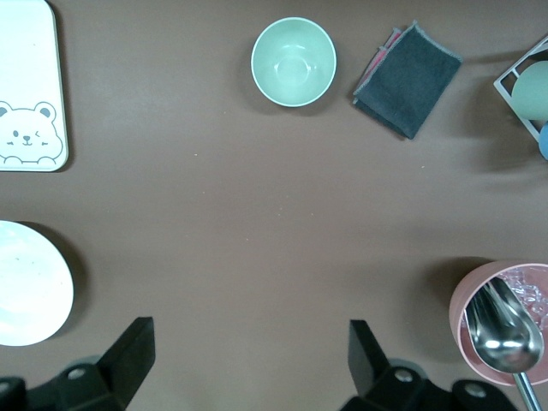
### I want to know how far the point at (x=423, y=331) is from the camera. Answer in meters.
about 0.581 m

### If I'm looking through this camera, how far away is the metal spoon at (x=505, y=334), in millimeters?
about 507 mm

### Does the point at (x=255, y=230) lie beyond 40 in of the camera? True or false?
false

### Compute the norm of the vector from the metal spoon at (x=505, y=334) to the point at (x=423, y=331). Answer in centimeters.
about 12.2 cm

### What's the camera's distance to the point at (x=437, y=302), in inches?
about 22.5 in

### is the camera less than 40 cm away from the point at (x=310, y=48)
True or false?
false

